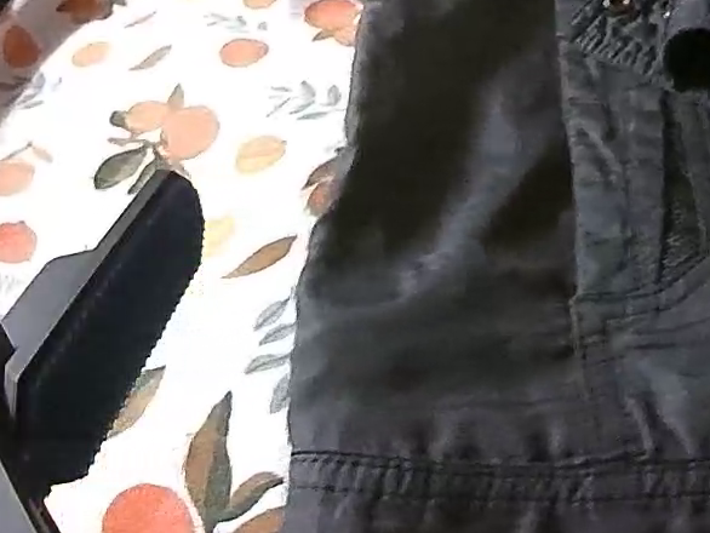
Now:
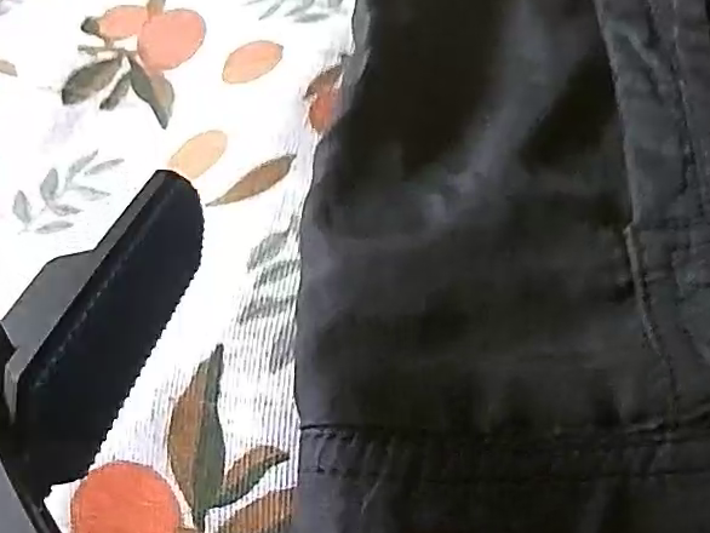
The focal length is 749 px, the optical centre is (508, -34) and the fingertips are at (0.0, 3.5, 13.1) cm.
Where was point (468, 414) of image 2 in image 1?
[425, 445]
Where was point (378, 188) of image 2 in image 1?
[361, 264]
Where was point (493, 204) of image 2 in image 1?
[456, 278]
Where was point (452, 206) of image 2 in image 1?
[422, 280]
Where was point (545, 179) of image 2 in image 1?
[502, 258]
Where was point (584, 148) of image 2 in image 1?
[539, 231]
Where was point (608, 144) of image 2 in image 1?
[562, 227]
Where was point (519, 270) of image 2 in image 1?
[474, 333]
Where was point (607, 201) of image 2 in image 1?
[556, 276]
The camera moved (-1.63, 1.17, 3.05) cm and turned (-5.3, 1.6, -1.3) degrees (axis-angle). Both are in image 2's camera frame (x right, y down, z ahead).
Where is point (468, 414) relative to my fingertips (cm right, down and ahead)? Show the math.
Same point in image 1: (425, 445)
Lens distortion: too large to triangulate
Depth ≈ 10.8 cm
Right of the camera ≈ -0.7 cm
Down from the camera ≈ 7.4 cm
From the fingertips = (right, down, depth) - fingertips = (-0.7, 7.4, 10.8) - (0.0, 3.5, 13.1) = (-0.7, 3.9, -2.3) cm
Between the fingers? no
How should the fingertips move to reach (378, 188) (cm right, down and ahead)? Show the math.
Same point in image 1: (361, 264)
Lens distortion: too large to triangulate
Depth ≈ 15.1 cm
Right of the camera ≈ -2.7 cm
Down from the camera ≈ 4.7 cm
From the fingertips = (right, down, depth) - fingertips = (-2.7, 4.7, 15.1) - (0.0, 3.5, 13.1) = (-2.7, 1.2, 2.0) cm
Between the fingers? no
